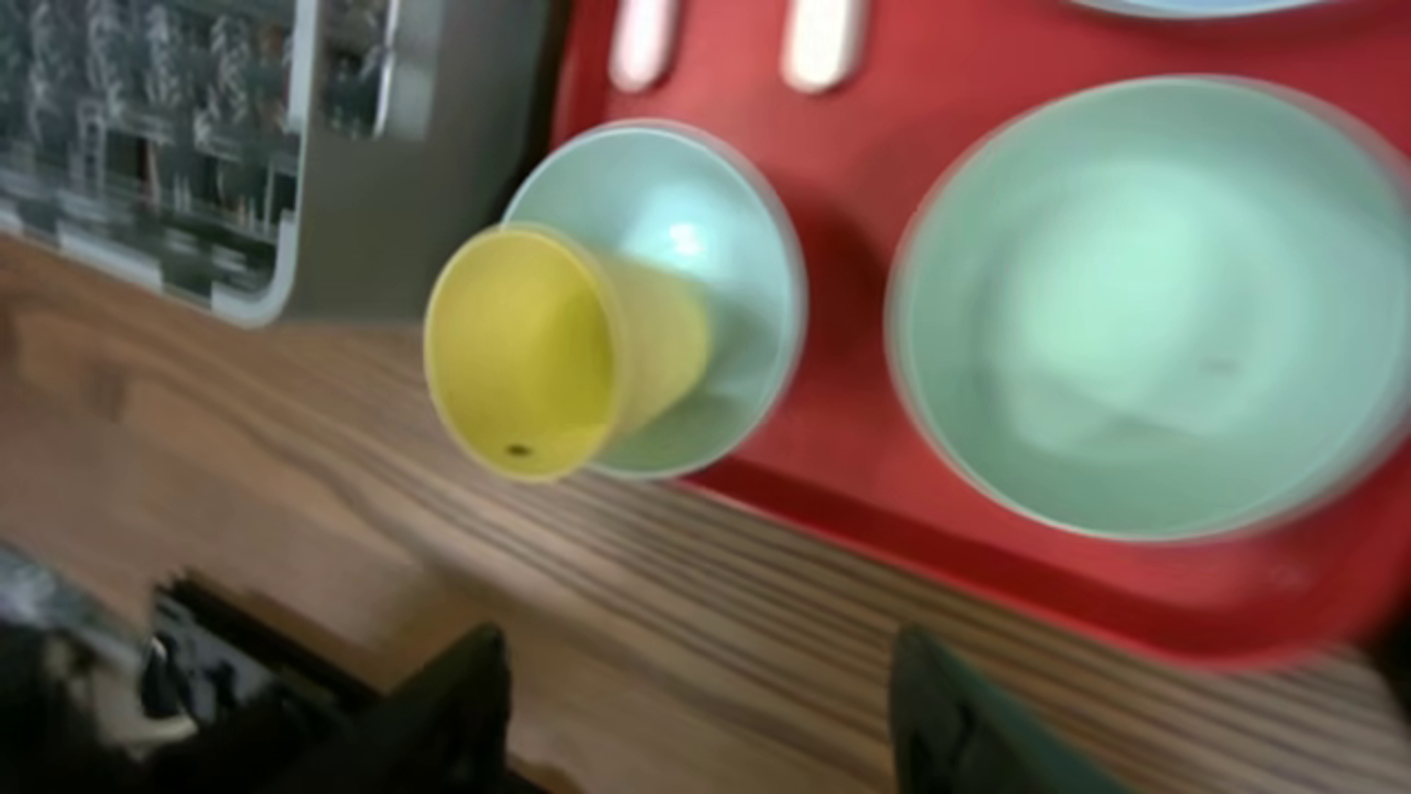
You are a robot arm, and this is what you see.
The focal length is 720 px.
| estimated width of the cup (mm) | 84 |
